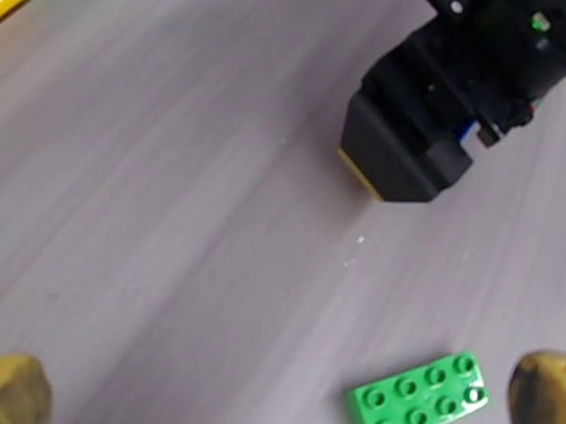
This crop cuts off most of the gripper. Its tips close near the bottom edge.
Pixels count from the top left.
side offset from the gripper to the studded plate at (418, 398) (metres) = right 0.067
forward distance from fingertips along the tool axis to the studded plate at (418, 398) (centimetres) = 7.5
